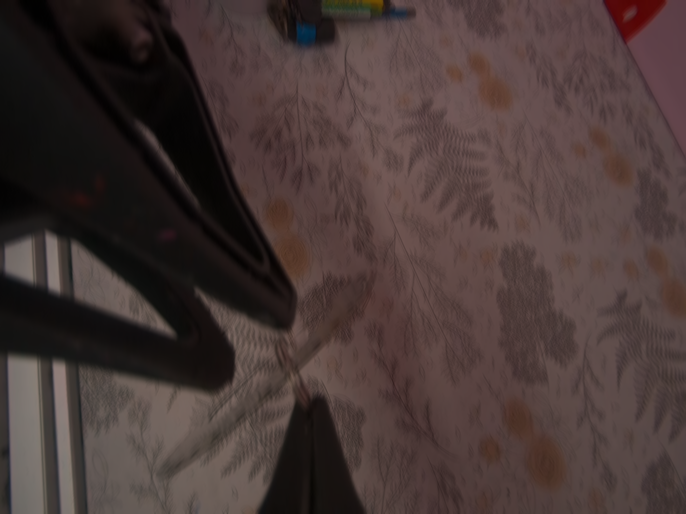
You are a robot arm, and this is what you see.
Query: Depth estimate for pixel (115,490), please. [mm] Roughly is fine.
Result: 196
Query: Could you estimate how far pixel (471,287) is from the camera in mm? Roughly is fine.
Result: 304
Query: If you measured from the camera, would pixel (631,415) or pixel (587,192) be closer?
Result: pixel (631,415)
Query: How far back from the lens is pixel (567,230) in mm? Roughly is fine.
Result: 348
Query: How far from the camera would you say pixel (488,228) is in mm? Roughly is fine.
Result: 323
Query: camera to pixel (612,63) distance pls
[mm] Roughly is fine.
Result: 428
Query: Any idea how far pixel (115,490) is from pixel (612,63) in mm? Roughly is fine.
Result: 705
